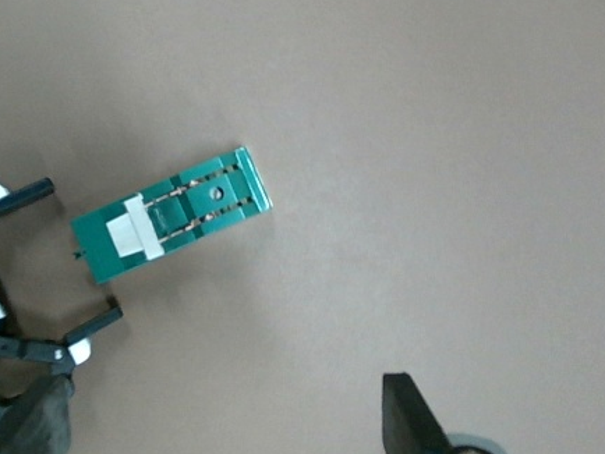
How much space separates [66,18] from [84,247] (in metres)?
0.153

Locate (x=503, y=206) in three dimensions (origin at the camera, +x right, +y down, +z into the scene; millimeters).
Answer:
(141, -15, 390)

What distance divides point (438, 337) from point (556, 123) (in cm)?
17.4

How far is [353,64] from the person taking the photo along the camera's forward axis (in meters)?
0.369

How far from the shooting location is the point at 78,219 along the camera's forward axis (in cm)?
32.1

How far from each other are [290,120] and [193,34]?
0.288 feet

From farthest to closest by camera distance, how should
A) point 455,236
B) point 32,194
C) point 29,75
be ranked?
point 455,236
point 29,75
point 32,194

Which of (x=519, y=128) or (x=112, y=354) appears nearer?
(x=112, y=354)

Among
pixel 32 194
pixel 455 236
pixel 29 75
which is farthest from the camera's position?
pixel 455 236

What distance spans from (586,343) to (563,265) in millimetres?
59

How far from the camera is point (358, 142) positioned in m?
0.372

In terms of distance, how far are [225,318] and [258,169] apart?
4.06 inches

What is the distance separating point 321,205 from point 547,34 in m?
0.203

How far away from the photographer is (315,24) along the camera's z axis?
0.363 m

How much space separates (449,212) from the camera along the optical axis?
15.12 inches

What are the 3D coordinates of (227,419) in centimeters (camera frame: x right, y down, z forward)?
(-5.1, 13.0, 36.9)

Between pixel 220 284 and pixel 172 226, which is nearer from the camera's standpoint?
pixel 172 226

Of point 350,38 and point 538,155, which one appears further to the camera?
point 538,155

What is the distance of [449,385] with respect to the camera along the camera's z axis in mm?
391

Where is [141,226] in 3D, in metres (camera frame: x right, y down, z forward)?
(-0.095, 0.000, 0.311)

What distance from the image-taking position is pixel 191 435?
0.366 metres

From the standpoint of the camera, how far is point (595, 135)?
1.303ft

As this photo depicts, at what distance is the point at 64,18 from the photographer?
339 mm
